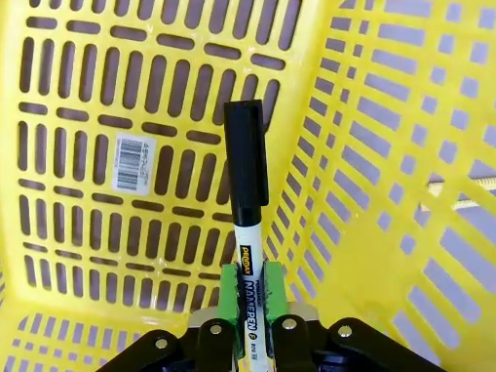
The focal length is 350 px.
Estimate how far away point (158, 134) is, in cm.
21.0
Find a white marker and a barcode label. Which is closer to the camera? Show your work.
White marker: pixel (247, 205), depth ≈ 13.5 cm
Barcode label: pixel (135, 161), depth ≈ 21.6 cm
Depths: 13.5 < 21.6
Closer: white marker
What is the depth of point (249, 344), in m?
0.143
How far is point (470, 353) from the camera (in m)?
0.071
